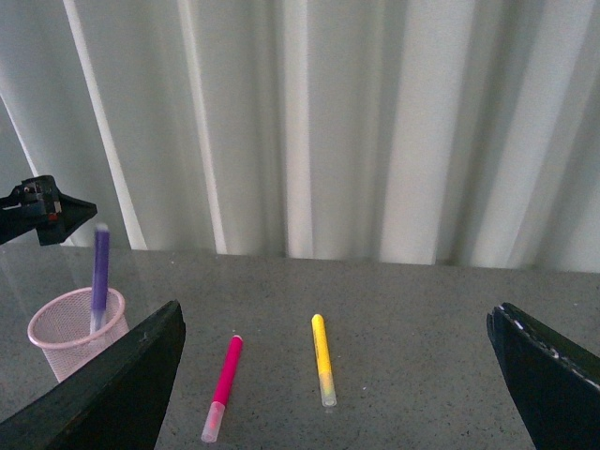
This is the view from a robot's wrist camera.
<question>A caption banner slides in from one edge of the photo. From which edge, bottom or top, must it come to cover the cup located at column 59, row 327 before the purple pen located at column 103, row 236?
(A) top (B) bottom</question>
<answer>B</answer>
<question>Would the purple pen located at column 103, row 236 have to move rightward in the picture to reach its centre?
(A) yes (B) no</question>
<answer>A</answer>
<question>Would the right arm have the shorter reach to the cup located at column 59, row 327, if arms stood at the photo's left and right edges?
(A) yes (B) no</question>
<answer>B</answer>
